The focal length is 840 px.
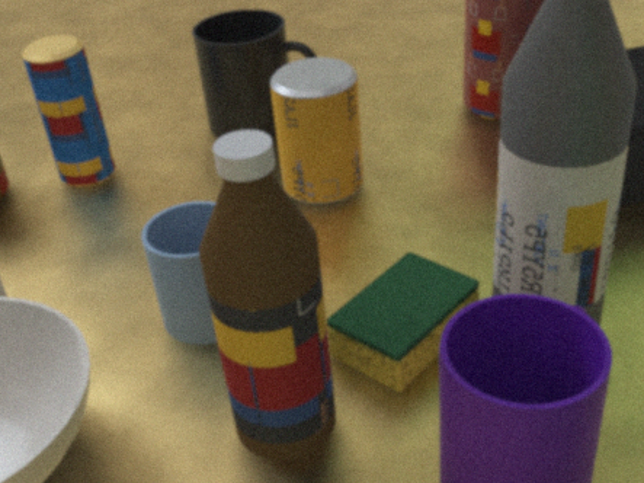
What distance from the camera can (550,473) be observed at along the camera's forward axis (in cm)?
41.3

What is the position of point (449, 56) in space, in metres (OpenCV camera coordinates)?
(0.149, -0.216, 0.987)

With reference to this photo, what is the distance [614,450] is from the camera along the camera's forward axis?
0.504m

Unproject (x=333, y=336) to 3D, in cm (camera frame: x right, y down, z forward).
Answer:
(0.8, 6.5, 57.5)

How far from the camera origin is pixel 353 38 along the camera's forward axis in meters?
1.052

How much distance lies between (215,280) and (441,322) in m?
0.184

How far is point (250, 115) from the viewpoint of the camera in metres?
0.840

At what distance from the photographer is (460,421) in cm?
41.7

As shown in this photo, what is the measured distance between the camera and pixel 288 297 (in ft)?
1.473

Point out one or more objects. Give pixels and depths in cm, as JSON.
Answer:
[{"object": "can", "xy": [70, 109], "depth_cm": 75.9}, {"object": "sponge", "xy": [400, 319], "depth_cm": 56.5}]

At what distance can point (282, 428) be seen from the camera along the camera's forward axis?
0.502 meters

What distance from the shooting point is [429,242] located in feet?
2.270
